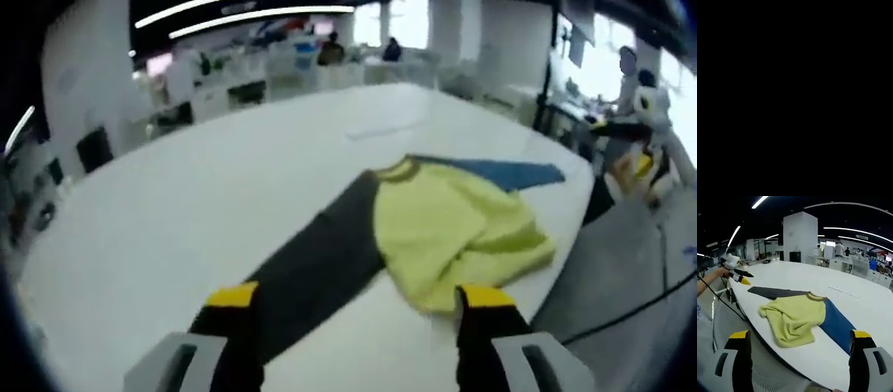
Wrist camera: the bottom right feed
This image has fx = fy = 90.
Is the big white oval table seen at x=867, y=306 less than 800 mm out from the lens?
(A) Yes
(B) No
(A) Yes
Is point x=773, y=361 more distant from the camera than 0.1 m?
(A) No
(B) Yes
(B) Yes
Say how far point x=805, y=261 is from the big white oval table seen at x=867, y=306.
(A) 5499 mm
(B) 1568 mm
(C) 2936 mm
(C) 2936 mm
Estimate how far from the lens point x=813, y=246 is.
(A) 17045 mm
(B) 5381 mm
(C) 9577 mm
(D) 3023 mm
(D) 3023 mm
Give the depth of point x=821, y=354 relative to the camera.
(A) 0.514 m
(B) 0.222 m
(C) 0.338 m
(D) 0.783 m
(B) 0.222 m
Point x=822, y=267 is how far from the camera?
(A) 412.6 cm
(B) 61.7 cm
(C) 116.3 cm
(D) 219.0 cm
(C) 116.3 cm
